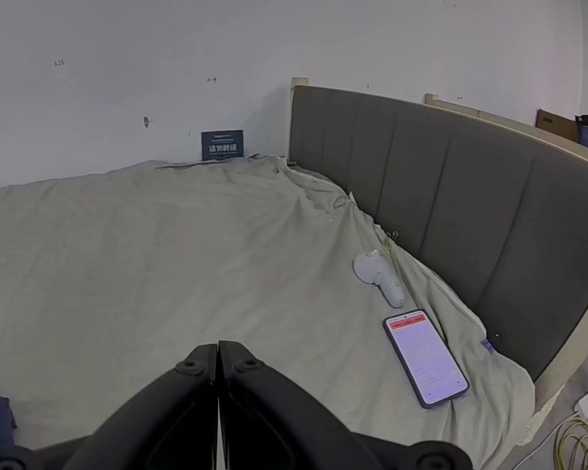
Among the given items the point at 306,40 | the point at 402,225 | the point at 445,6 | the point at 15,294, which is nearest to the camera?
the point at 15,294

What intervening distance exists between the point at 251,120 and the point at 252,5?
49.0 cm

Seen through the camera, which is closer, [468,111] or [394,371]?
[394,371]

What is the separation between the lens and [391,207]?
64.7cm

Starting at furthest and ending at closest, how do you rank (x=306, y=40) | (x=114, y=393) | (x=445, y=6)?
(x=445, y=6), (x=306, y=40), (x=114, y=393)

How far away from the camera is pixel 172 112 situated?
105.2 cm

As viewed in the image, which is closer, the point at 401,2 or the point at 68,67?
the point at 68,67

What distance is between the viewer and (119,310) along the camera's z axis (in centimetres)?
41.7

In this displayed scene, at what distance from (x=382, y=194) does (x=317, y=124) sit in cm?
39.5

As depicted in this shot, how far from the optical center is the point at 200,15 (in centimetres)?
90.8

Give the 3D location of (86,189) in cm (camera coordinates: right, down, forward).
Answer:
(-66.3, -14.2, 80.4)

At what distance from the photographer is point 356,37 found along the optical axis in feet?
3.89

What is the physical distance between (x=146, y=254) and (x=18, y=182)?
967 millimetres

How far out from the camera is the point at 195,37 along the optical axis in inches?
37.30

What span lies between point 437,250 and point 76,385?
24.17 inches

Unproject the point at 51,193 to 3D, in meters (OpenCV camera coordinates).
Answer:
(-0.791, -0.132, 0.762)

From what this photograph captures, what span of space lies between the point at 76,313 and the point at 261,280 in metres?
0.32

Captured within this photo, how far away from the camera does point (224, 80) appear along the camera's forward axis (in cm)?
107.5

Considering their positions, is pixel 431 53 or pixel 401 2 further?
pixel 431 53

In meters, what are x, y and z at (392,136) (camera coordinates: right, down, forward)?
(0.221, -0.206, 0.620)

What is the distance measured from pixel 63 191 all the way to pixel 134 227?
445mm

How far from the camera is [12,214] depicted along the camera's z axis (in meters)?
0.61

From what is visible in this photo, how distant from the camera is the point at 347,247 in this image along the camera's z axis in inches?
24.54
